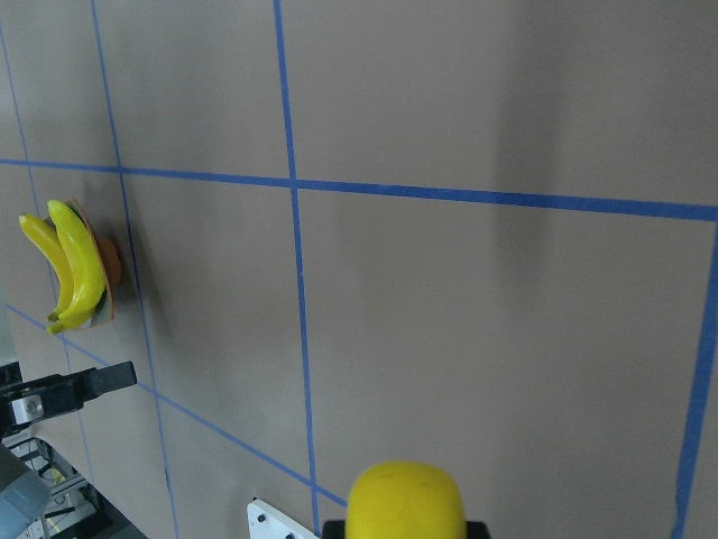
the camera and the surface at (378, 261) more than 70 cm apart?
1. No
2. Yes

1

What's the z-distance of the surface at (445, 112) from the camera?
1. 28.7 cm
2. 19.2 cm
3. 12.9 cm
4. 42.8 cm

4

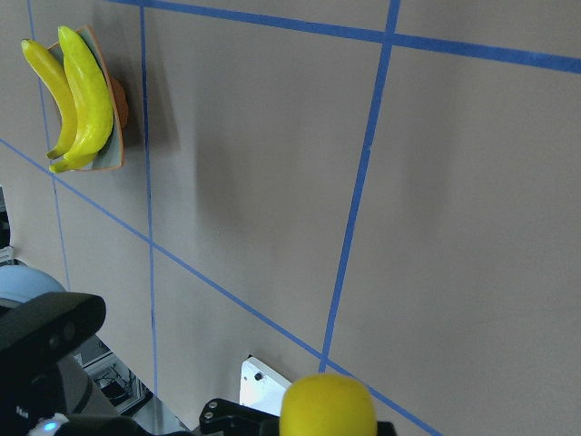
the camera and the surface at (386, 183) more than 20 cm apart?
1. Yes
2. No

1

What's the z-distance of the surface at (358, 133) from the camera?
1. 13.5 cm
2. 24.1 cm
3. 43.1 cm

3

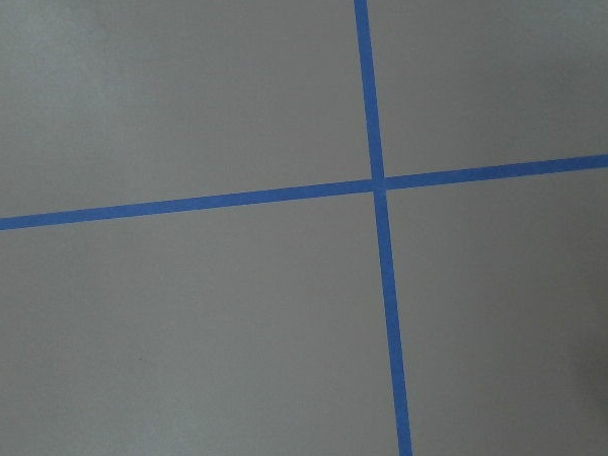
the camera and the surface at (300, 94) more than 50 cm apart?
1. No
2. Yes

1

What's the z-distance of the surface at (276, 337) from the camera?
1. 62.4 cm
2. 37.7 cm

2

